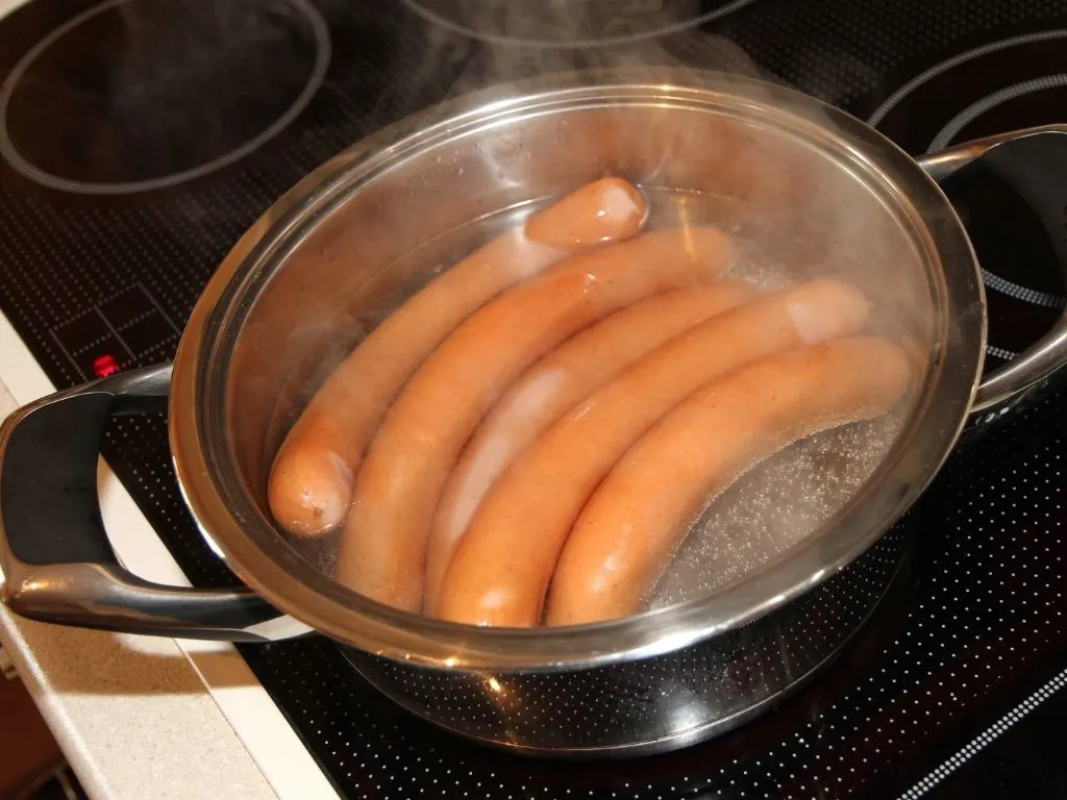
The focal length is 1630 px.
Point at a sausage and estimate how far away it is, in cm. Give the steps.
Location: (604, 438)
Endpoints: (438, 610), (838, 280)
Size in pixels = √((838 - 438)² + (610 - 280)²) = 519 px
Real size ≈ 14.0 cm
Depth = focal length · real size / size in pixels = 1630 · 14.0 / 519 = 44.0 cm
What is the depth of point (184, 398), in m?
0.422
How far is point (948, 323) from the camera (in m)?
0.397
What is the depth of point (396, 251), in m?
0.517
